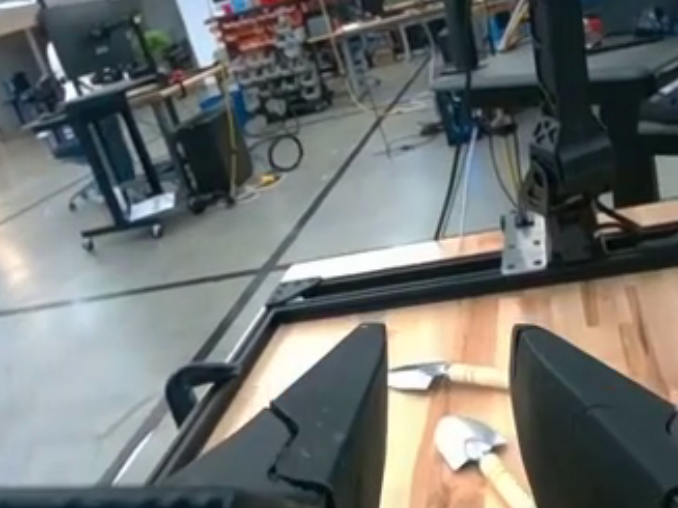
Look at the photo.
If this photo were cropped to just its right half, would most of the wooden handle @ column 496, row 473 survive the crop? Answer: Yes.
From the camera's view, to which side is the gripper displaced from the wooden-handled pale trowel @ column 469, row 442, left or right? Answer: Left.
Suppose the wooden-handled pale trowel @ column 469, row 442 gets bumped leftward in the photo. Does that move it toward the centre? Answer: Yes.
